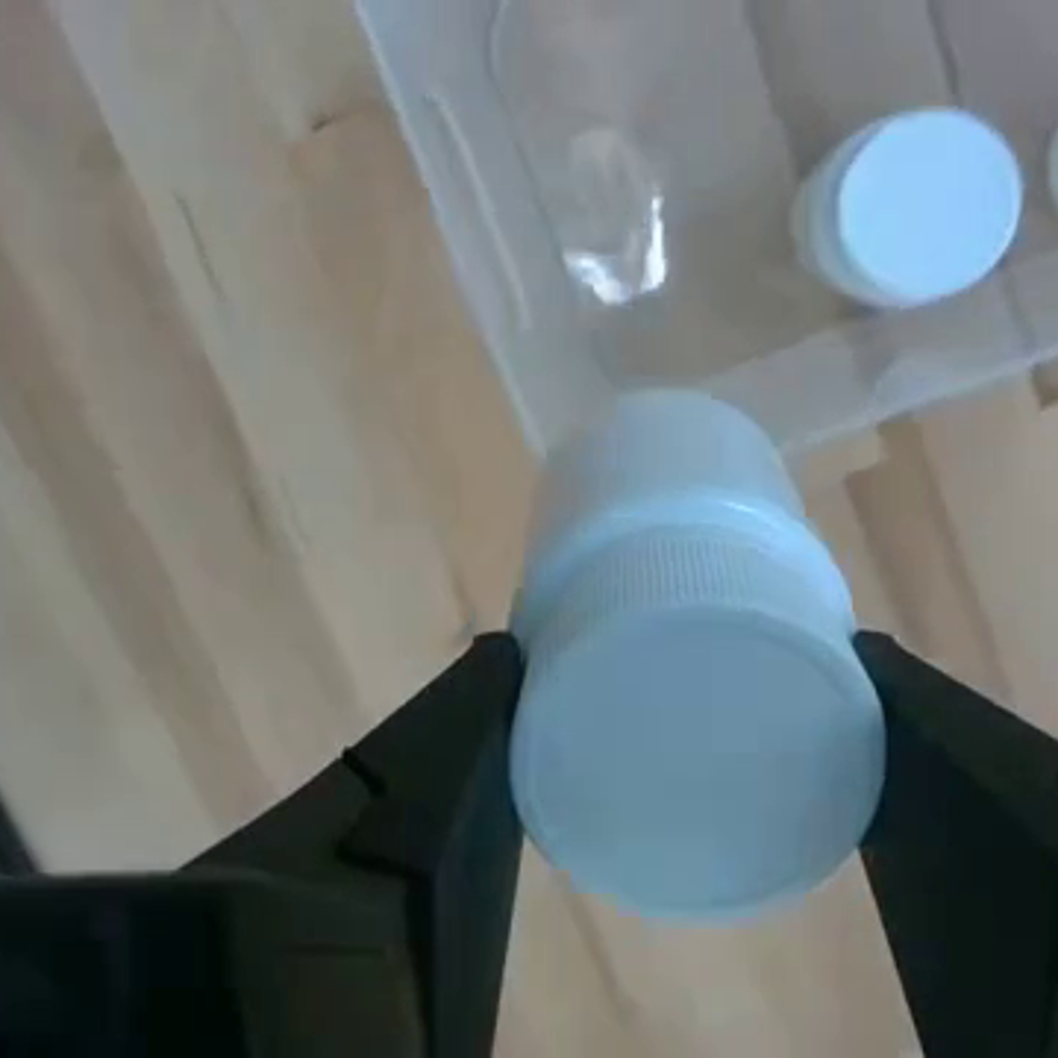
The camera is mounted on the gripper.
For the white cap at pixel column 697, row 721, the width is 3.0 cm.
